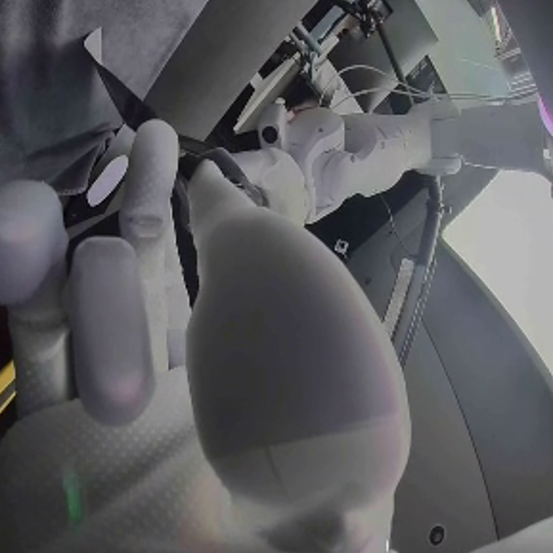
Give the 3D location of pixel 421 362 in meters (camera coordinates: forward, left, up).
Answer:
(1.684, -1.038, -0.487)

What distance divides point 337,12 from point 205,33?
1073 mm

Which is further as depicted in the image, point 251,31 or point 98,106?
point 251,31

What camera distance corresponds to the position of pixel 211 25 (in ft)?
0.851

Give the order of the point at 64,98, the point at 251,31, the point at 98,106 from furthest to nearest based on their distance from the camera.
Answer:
the point at 251,31 > the point at 98,106 > the point at 64,98

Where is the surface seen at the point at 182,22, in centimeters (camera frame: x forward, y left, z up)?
(20.1, 8.6, 21.4)

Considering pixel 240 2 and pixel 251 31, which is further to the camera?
pixel 251 31

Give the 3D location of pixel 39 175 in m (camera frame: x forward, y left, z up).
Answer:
(0.159, 0.216, 0.073)

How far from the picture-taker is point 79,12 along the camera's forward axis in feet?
0.317

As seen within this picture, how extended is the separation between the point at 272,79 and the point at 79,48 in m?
1.536

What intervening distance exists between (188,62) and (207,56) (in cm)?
4.9

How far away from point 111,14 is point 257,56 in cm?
45.1

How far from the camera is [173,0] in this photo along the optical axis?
16.6 cm

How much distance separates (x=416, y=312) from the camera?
0.687 metres

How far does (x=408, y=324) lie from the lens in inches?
27.51

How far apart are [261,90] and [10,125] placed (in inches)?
62.38

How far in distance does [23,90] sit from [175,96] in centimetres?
26.1

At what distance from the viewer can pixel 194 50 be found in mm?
273

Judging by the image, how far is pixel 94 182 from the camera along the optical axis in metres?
0.278

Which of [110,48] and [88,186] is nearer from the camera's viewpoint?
[110,48]

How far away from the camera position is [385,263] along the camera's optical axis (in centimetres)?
263.8

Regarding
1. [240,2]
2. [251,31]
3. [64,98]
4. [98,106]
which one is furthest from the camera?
[251,31]

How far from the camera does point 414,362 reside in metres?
1.736
